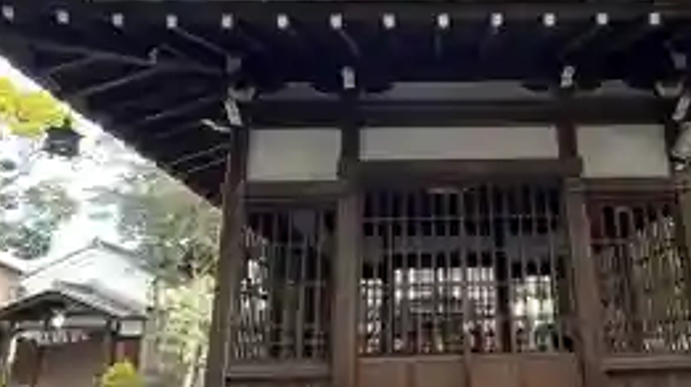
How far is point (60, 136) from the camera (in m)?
5.836
